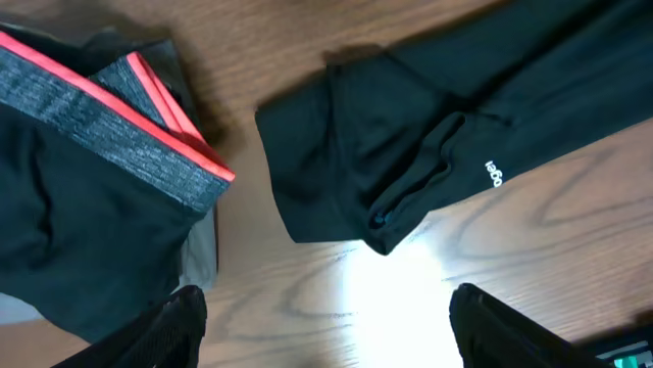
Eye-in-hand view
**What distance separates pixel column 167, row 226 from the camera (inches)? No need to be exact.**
Its depth is about 11 in.

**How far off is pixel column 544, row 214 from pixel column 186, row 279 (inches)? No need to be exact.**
~16 in

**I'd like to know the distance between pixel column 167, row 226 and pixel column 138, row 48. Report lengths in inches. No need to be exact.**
Looks like 7 in.

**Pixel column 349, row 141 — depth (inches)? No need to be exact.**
14 in from the camera.

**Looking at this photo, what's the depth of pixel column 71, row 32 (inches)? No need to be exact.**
Somewhere near 14 in.

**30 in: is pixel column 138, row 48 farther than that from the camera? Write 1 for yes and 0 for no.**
0

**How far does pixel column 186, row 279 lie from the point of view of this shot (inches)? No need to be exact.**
Close to 14 in.

